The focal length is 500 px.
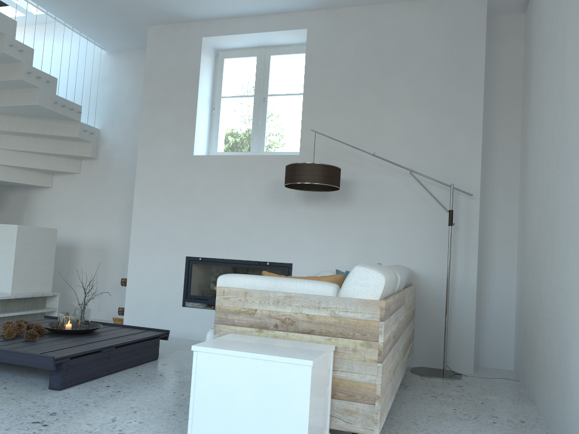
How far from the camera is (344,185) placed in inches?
180

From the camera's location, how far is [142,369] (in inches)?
141

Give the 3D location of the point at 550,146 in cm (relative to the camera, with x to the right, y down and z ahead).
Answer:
(163, -48, 313)

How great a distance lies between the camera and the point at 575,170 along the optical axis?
247cm

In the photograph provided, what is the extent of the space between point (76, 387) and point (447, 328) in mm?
2766

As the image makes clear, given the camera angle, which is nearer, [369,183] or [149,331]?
[149,331]

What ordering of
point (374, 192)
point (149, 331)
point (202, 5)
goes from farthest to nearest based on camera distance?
point (202, 5) > point (374, 192) > point (149, 331)

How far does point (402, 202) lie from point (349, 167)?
0.57m

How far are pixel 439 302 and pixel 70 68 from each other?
205 inches

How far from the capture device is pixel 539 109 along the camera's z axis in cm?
360

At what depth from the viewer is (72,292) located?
19.7ft

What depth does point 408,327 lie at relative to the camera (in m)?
3.56

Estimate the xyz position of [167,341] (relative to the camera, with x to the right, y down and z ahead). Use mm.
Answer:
(-1151, 1113, 4716)

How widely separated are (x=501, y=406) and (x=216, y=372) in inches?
84.8

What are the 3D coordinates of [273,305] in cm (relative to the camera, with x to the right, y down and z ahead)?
(-7, 38, 231)

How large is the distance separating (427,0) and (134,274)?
12.6ft

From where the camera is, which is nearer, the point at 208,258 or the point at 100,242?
the point at 208,258

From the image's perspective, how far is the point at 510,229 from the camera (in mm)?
4480

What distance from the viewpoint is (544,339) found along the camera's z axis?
305 cm

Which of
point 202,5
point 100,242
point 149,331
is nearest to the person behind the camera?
point 149,331

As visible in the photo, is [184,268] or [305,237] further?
[184,268]

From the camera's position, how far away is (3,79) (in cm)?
504

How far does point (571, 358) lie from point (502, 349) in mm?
2159
